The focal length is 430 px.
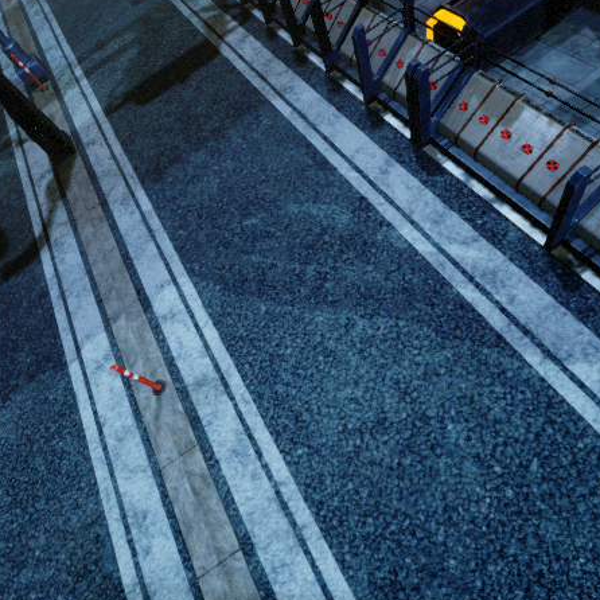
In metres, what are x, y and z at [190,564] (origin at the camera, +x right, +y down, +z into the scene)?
(-1.21, 2.88, 4.79)

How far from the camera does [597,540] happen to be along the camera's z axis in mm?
3909

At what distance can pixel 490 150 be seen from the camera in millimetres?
5482

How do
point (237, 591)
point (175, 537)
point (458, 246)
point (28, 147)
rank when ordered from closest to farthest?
1. point (237, 591)
2. point (175, 537)
3. point (458, 246)
4. point (28, 147)

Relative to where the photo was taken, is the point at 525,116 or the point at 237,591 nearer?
the point at 237,591

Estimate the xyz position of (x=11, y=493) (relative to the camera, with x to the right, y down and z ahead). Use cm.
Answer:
(-387, 257, 578)

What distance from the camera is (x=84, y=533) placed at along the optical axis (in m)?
5.25

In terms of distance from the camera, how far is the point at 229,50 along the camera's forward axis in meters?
8.80

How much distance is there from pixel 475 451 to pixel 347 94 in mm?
5799

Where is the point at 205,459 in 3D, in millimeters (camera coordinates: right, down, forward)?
(-1148, 1905, 5230)

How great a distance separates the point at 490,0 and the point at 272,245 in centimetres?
449

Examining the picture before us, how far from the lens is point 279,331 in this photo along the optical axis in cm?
566

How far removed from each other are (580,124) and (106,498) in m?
7.75

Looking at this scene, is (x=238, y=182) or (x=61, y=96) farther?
(x=61, y=96)

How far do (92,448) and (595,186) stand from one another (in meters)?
6.83

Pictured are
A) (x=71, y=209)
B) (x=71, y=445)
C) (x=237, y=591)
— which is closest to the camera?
(x=237, y=591)

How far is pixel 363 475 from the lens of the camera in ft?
15.3

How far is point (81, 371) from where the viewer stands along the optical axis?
6.31 meters

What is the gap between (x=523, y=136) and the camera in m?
5.19

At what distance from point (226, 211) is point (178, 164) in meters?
1.69

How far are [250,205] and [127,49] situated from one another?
21.6 ft

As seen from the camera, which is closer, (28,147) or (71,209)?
(71,209)

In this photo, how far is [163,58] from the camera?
30.9ft
